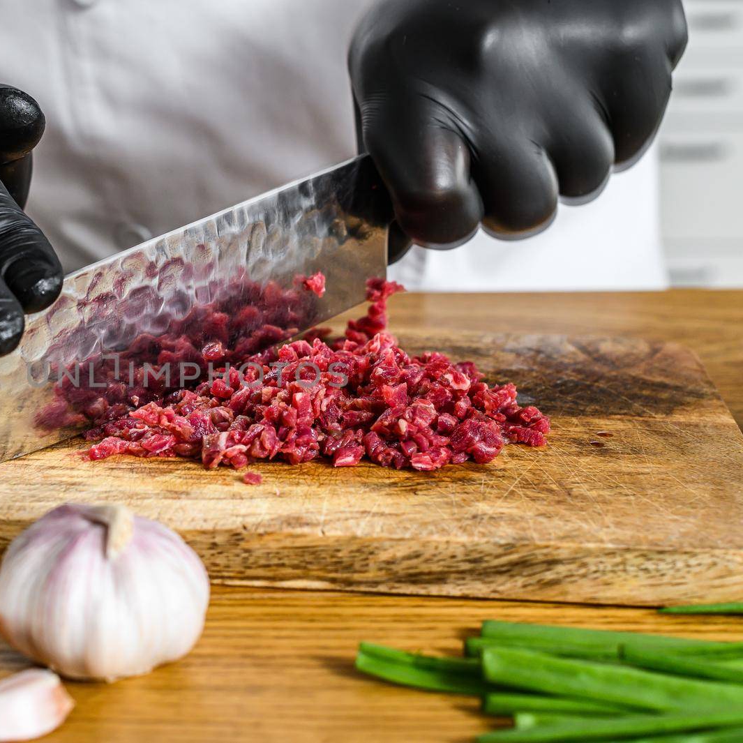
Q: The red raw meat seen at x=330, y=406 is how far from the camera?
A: The distance between the lens and the red raw meat seen at x=330, y=406 is 48.6 centimeters.
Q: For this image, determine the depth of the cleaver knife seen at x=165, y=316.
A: The depth at the cleaver knife seen at x=165, y=316 is 50.7 centimeters.
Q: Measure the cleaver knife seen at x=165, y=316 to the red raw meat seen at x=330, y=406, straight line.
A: The distance of the cleaver knife seen at x=165, y=316 from the red raw meat seen at x=330, y=406 is about 6.6 centimeters.
